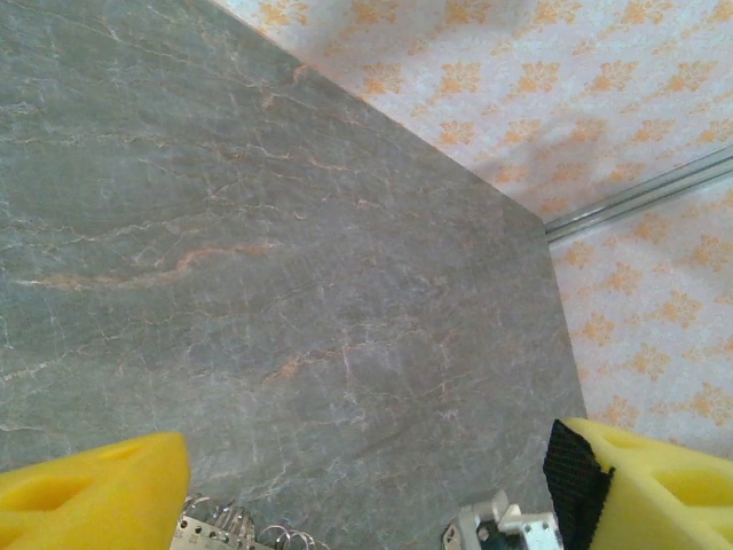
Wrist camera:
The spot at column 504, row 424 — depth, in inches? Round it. 21
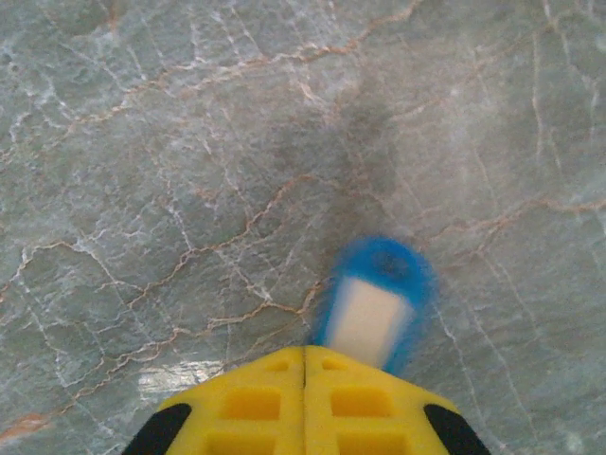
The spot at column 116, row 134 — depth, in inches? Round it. 3
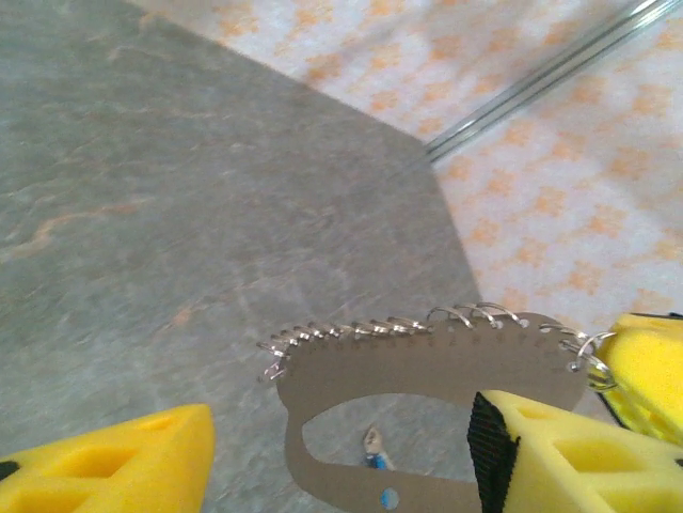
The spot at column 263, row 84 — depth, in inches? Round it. 21
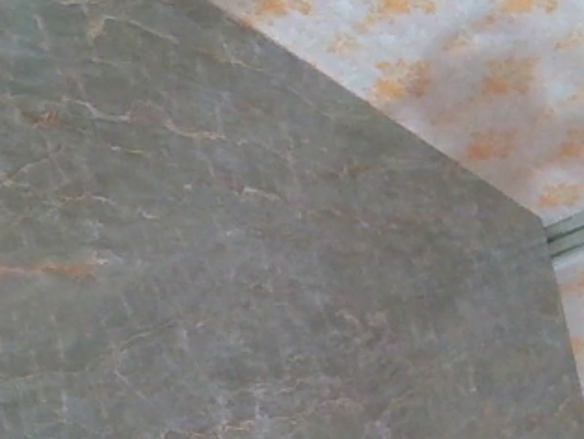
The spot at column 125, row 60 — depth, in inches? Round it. 18
